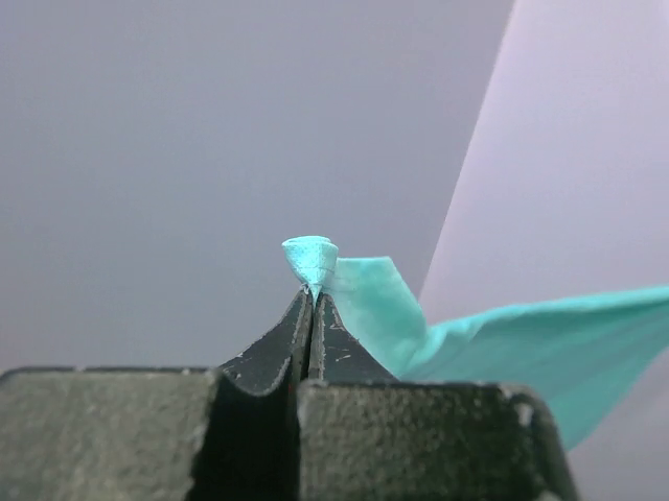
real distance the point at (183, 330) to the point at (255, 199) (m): 0.234
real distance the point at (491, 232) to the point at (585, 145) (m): 0.244
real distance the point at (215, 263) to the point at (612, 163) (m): 0.681
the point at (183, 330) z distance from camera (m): 0.637
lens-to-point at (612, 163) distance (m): 0.694
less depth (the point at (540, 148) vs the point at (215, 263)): point at (215, 263)
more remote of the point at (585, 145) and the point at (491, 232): point at (491, 232)
